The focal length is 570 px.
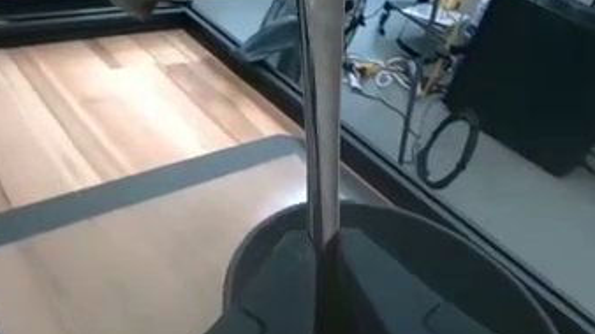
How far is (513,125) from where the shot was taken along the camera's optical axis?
236.6 cm

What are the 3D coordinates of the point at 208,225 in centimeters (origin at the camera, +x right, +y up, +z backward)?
(-5.7, -3.7, -36.0)

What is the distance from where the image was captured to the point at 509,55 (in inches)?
90.01

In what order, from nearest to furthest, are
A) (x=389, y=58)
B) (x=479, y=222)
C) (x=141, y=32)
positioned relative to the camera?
(x=141, y=32)
(x=479, y=222)
(x=389, y=58)

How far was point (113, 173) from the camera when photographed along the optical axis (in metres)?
0.373

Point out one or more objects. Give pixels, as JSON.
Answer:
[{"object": "utensil", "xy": [312, 155]}]

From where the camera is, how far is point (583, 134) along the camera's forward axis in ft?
7.288

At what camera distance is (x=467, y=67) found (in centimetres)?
240.3

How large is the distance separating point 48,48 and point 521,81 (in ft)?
7.002

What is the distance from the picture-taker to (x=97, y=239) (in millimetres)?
324

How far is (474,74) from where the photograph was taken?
2.391 m

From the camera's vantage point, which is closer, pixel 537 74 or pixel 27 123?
pixel 27 123

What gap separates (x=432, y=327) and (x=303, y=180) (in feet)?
1.180

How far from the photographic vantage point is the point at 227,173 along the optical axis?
40.8 centimetres

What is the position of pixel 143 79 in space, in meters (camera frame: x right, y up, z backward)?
(-0.130, 0.074, -0.475)

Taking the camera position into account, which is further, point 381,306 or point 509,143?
point 509,143

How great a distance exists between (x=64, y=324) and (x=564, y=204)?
217.0 centimetres

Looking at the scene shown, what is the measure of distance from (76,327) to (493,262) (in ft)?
0.681
